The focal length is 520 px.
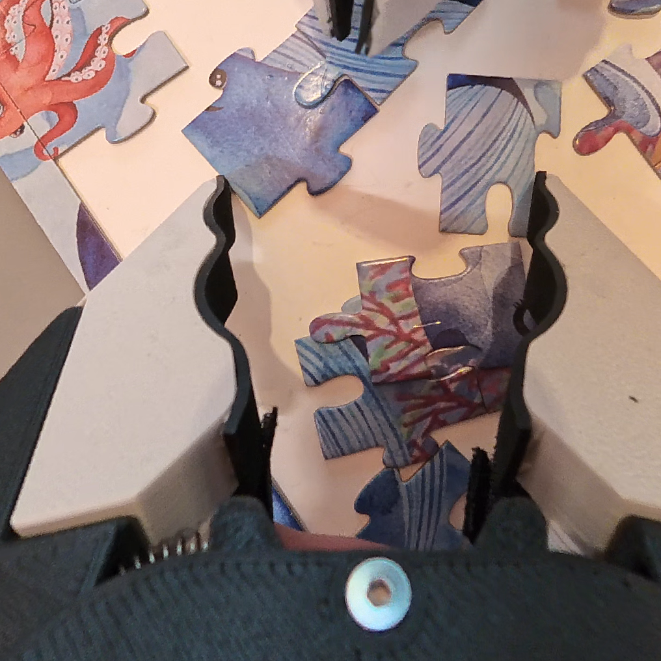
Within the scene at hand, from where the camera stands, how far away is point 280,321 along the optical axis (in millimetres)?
155

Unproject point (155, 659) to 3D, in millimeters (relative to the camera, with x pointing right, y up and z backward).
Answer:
(-14, -27, -54)

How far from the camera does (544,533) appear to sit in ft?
0.197

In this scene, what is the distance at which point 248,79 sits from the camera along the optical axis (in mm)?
145

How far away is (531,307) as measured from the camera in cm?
10.7

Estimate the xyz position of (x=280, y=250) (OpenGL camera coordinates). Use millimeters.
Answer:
(-13, 26, -152)

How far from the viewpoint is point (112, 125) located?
15.1 cm

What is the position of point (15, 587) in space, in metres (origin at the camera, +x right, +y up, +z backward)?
(-0.031, -0.024, -0.063)

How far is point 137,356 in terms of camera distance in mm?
85

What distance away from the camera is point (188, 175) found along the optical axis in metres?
0.151

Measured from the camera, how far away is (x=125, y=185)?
0.153 metres

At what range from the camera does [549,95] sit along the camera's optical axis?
137 millimetres
